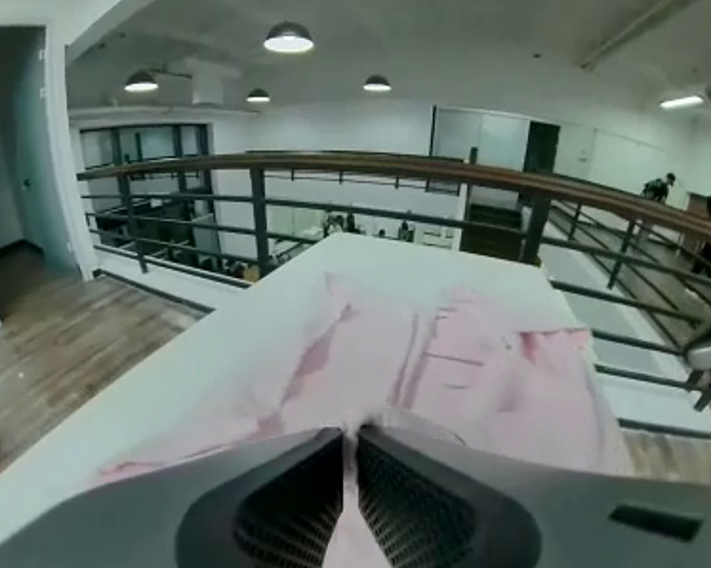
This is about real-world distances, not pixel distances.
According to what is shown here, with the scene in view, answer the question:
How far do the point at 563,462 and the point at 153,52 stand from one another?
21.288 feet

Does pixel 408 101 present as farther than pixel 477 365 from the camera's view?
Yes

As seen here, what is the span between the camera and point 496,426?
0.269 meters

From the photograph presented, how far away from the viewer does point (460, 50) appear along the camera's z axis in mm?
4499

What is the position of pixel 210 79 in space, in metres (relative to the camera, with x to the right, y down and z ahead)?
(-2.481, -3.605, 4.040)

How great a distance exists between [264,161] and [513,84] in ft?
20.501

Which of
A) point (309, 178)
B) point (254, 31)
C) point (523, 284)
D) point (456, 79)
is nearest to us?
point (523, 284)

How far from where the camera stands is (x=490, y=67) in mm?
4671

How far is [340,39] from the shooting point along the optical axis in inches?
176.94

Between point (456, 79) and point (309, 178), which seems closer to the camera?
point (456, 79)

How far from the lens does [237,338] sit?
371mm

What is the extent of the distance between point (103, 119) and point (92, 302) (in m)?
4.410

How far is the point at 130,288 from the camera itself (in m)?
1.964

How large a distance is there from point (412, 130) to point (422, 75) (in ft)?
4.163

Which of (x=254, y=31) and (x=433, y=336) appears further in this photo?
(x=254, y=31)

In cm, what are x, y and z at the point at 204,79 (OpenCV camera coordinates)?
(-254.0, -355.0, 395.0)

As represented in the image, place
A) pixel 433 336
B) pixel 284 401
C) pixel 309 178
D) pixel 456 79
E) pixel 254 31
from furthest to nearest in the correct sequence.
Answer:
pixel 309 178 → pixel 456 79 → pixel 254 31 → pixel 433 336 → pixel 284 401

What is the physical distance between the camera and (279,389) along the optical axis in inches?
11.30

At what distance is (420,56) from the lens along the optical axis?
15.893ft

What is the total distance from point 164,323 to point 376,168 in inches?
61.75

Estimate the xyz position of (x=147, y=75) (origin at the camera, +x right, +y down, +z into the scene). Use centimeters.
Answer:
(-303.9, -314.2, 310.1)

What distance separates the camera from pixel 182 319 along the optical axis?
1660 mm

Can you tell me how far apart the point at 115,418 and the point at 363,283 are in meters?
0.444
